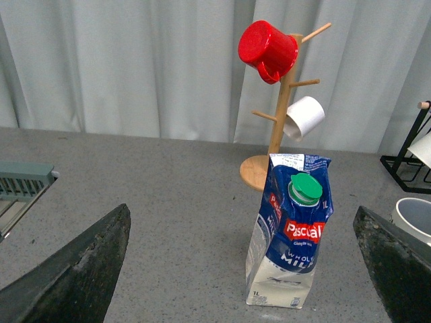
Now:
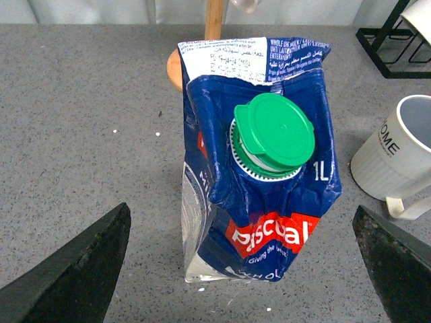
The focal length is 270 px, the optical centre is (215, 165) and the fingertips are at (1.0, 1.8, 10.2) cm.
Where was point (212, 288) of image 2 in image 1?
[265, 312]
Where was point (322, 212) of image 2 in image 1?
[326, 220]
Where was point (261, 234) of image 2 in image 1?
[300, 232]
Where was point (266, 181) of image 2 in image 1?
[302, 206]
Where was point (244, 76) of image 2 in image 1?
[294, 167]
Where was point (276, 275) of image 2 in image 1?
[307, 260]
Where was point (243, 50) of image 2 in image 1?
[294, 158]
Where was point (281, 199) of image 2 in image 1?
[309, 217]
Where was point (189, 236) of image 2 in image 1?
[253, 267]
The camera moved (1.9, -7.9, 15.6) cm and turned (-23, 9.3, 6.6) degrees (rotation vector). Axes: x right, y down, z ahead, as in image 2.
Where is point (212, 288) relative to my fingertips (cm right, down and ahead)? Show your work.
Same point in image 1: (265, 312)
Lens distortion: small
With the camera's turn undone = (265, 312) rotated by (23, -9.3, -6.6) degrees = (226, 187)
Shift in y = 187 − 288 = -101 px
Pixels from centre = 187 − 165 = 22 px
Depth = (focal length × move down − pixels from centre × move ahead) ÷ shift = (270 × (-7.9) − 22 × 15.6) ÷ (-101) = (-2133 − 343.2) ÷ (-101) = -2476.2 ÷ (-101) = 24.5 cm
Right of the camera = (x − centre x) × depth ÷ focal length = (212 − 215) × 24.5 ÷ 270 = -0.3 cm
Down from the camera = (y − centre y) × depth ÷ focal length = (288 − 165) × 24.5 ÷ 270 = 11.2 cm
From the fingertips = (right, down, depth) − fingertips = (-0.3, 11.2, 24.5) − (1.0, 1.8, 10.2) = (-1.3, 9.4, 14.3) cm
Is that point where the fingertips would close? no
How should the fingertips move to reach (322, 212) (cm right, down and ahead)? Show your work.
Same point in image 1: (326, 220)
Lens distortion: small
With the camera's turn undone = (326, 220) rotated by (23, -9.3, -6.6) degrees = (277, 100)
Shift in y = 100 − 212 = -112 px
Pixels from centre = 100 − 165 = -65 px
Depth = (focal length × move down − pixels from centre × move ahead) ÷ shift = (270 × (-7.9) − (-65) × 15.6) ÷ (-112) = (-2133 − (-1014)) ÷ (-112) = -1119 ÷ (-112) = 10.0 cm
Right of the camera = (x − centre x) × depth ÷ focal length = (322 − 215) × 10.0 ÷ 270 = 4.0 cm
Down from the camera = (y − centre y) × depth ÷ focal length = (212 − 165) × 10.0 ÷ 270 = 1.7 cm
From the fingertips = (right, down, depth) − fingertips = (4.0, 1.7, 10.0) − (1.0, 1.8, 10.2) = (3.0, -0.1, -0.2) cm
Is that point where the fingertips would close? maybe
